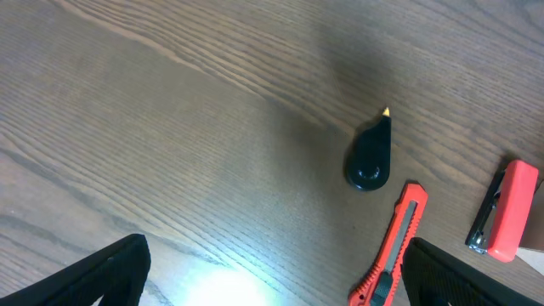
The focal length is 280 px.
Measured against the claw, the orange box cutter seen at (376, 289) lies right.
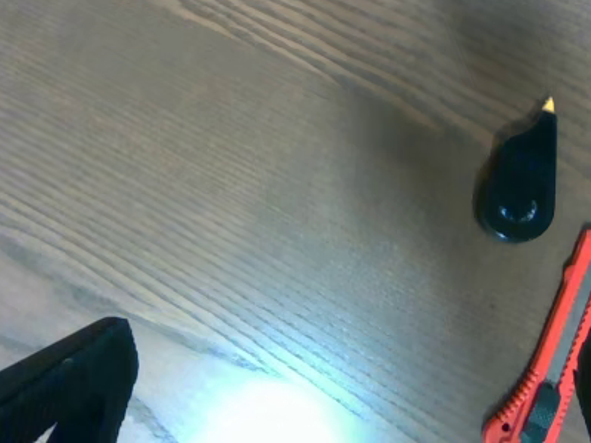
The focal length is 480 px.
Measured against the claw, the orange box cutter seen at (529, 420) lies right.
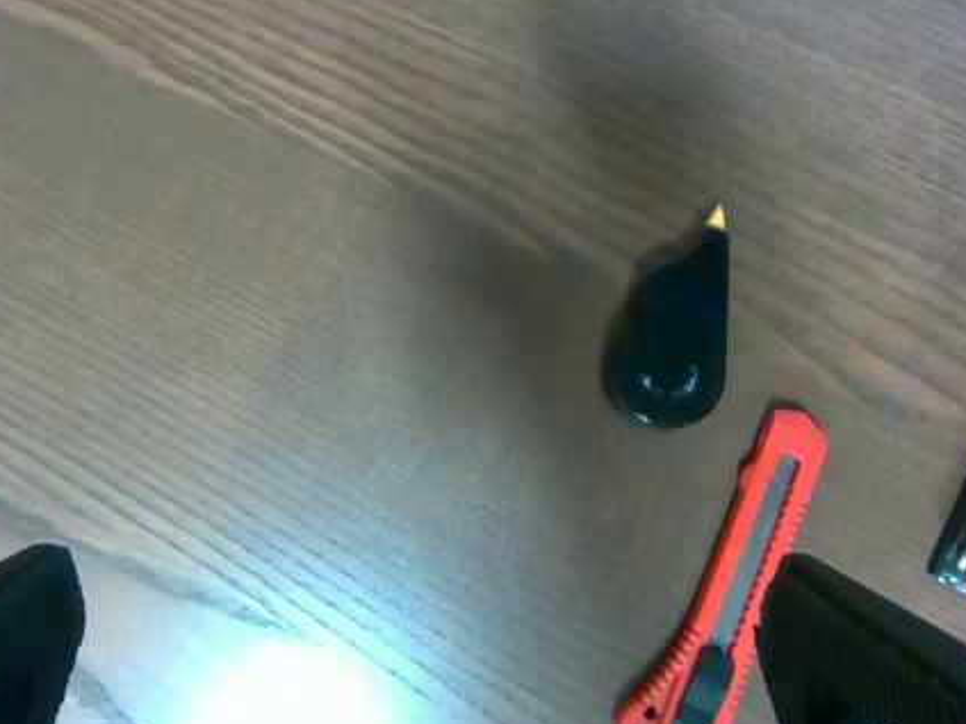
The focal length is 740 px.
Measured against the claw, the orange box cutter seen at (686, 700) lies right.
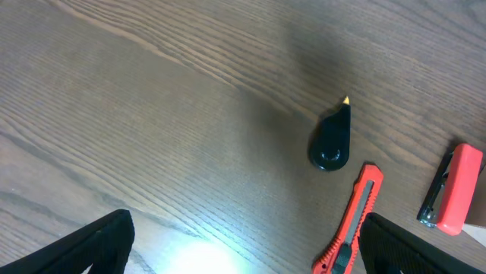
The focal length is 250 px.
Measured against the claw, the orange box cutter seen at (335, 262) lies right.
